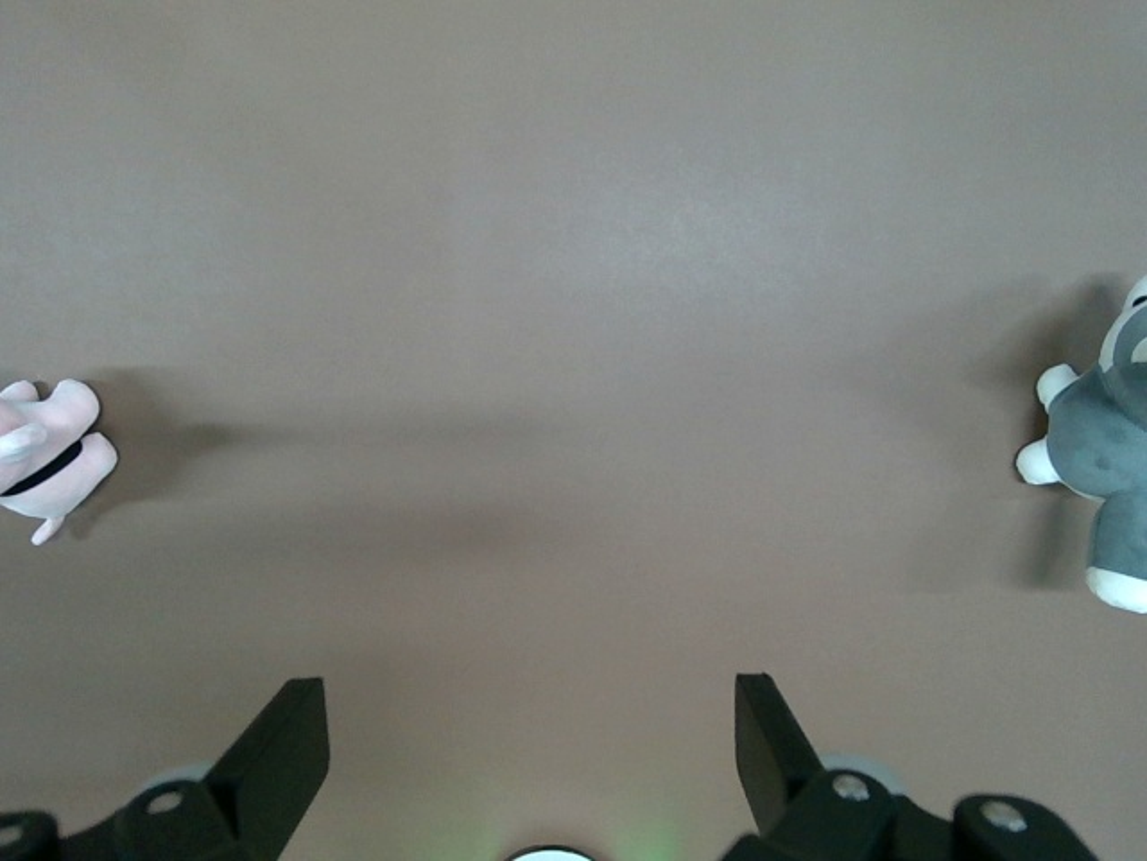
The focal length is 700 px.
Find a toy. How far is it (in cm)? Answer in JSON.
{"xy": [54, 465], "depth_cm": 57.6}
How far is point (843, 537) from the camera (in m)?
0.656
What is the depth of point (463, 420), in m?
0.634
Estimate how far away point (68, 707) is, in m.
0.676
